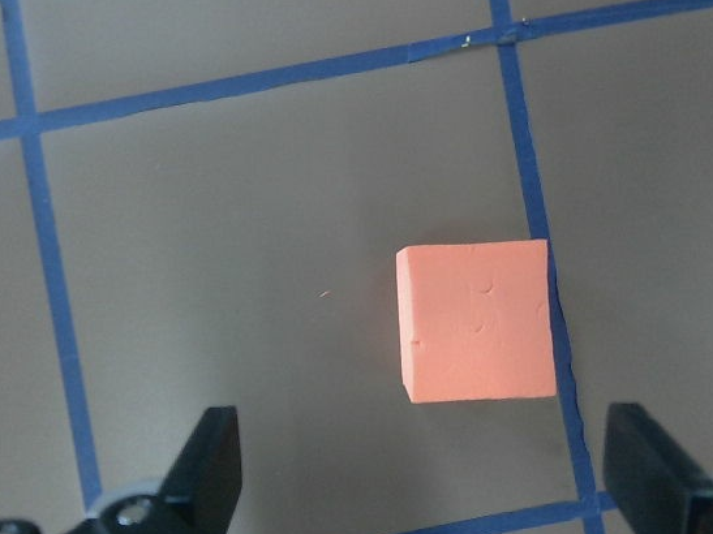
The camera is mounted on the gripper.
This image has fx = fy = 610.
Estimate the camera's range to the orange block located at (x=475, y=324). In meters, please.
0.242

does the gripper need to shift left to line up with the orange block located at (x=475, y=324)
Nope

